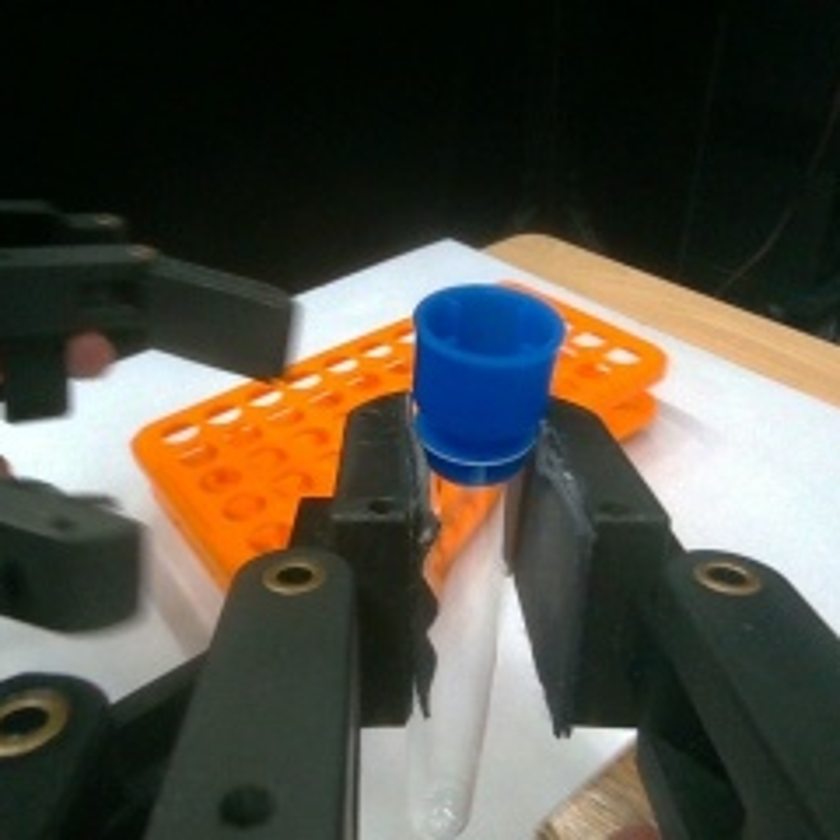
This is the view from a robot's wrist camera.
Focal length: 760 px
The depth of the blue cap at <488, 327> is 0.074 m.
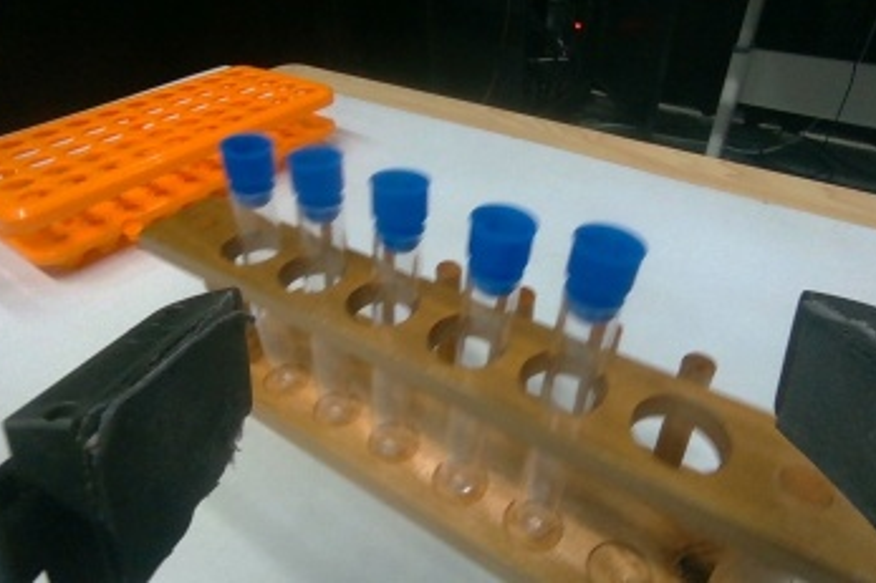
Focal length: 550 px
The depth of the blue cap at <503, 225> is 0.134 m.
